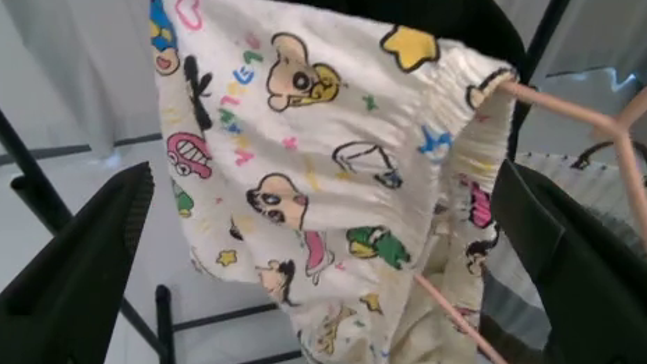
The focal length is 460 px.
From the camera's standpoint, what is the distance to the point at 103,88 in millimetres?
1453

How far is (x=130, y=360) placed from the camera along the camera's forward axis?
113.9 centimetres

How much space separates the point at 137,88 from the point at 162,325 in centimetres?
79.2

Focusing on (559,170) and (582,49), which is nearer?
(559,170)

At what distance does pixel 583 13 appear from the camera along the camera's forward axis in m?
1.635

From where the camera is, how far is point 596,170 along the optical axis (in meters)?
0.999

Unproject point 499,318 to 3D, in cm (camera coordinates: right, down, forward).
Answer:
(39.3, 30.7, 103.4)

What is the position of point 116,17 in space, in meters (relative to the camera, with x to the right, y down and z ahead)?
(-0.603, -0.480, 1.271)

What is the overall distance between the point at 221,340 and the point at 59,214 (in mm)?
681

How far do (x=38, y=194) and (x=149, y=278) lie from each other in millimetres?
763

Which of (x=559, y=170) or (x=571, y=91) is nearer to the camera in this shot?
(x=559, y=170)

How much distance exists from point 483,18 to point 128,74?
1.312 meters

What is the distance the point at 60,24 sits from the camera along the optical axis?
1.239 meters

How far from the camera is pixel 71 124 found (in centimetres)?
147.7

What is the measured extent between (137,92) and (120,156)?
24.4cm

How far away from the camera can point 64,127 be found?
149.2cm

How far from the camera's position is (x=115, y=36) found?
131.9 centimetres

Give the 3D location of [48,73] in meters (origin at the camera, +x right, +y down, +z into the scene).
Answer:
(-0.825, -0.327, 1.287)

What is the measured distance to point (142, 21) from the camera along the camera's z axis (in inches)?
51.00

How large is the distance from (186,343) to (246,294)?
20.7cm
